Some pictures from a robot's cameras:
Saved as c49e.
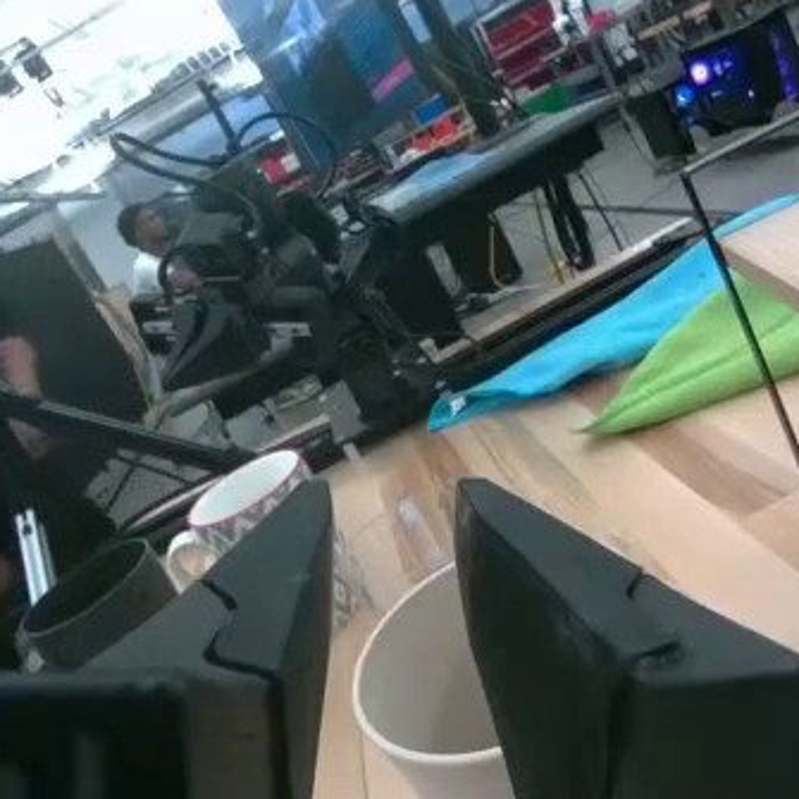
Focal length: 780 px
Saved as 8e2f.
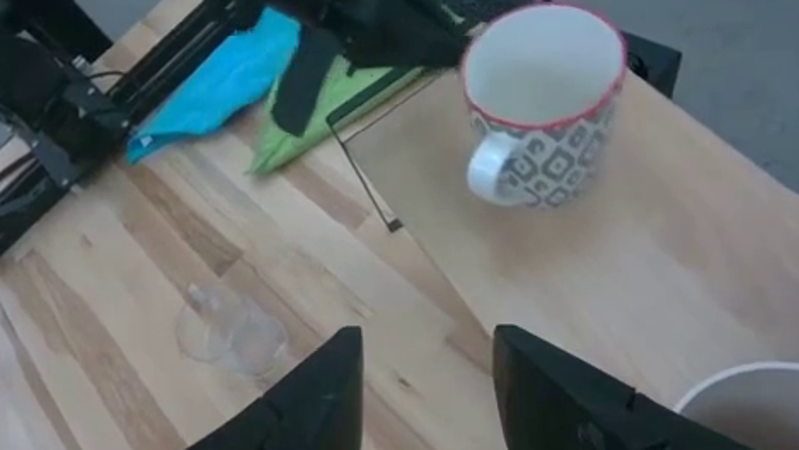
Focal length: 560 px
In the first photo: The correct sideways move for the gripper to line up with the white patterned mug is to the left.
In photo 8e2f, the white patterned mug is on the right.
